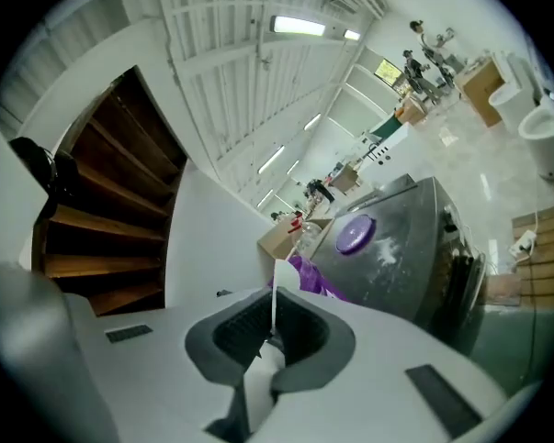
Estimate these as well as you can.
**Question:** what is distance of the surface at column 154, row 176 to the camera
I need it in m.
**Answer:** 1.01

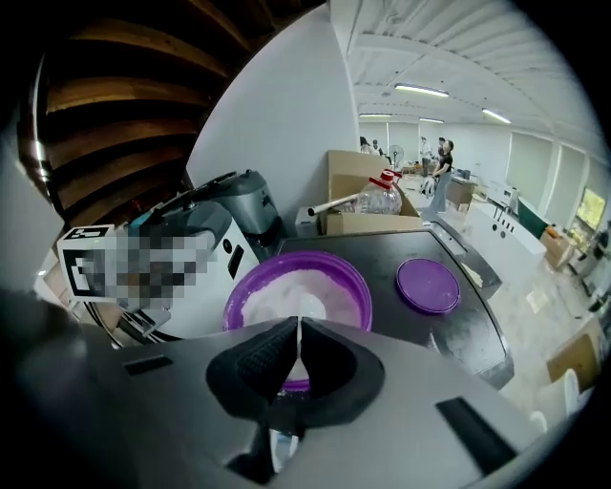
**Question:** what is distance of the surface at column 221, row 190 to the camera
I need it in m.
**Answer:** 0.79

